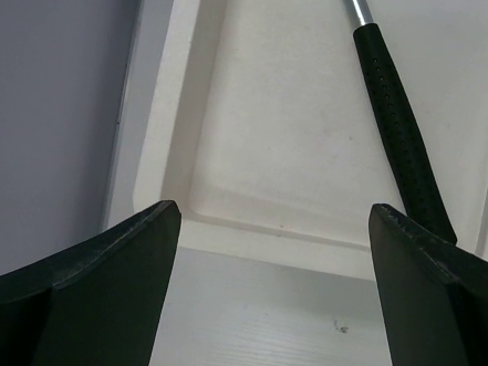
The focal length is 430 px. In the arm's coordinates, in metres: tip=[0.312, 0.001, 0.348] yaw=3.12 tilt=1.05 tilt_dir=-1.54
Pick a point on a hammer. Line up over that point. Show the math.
Hammer: pixel (393, 126)
Spot straight below the gripper: (294, 219)
Error right in the picture ≈ 0.054 m
Error up in the picture ≈ 0.048 m
Picture right, in the arm's axes = (cos(yaw), sin(yaw)) = (cos(3.12), sin(3.12)) = (-1.000, 0.022)
Picture up, in the arm's axes = (-sin(yaw), cos(yaw)) = (-0.022, -1.000)
Move = error right × picture right + error up × picture up = 0.054 × (-1.000, 0.022) + 0.048 × (-0.022, -1.000) = (-0.055, -0.047) m
Target = tip + move = (0.312, 0.001) + (-0.055, -0.047) = (0.257, -0.046) m
Length of the move = √((-0.055)² + (-0.047)²) = 0.072 m
Already lined up (within 0.02 m)? 0.072 ≥ 0.02, so no
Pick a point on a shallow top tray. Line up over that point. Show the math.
Shallow top tray: pixel (217, 55)
Spot straight below the gripper: (294, 219)
Error right in the picture ≈ -0.045 m
Error up in the picture ≈ 0.095 m
Picture right, in the arm's axes = (cos(yaw), sin(yaw)) = (cos(3.12), sin(3.12)) = (-1.000, 0.022)
Picture up, in the arm's axes = (-sin(yaw), cos(yaw)) = (-0.022, -1.000)
Move = error right × picture right + error up × picture up = -0.045 × (-1.000, 0.022) + 0.095 × (-0.022, -1.000) = (0.043, -0.096) m
Target = tip + move = (0.312, 0.001) + (0.043, -0.096) = (0.355, -0.095) m
Length of the move = √(0.043² + (-0.096)²) = 0.105 m
Already lined up (within 0.02 m)? 0.105 ≥ 0.02, so no
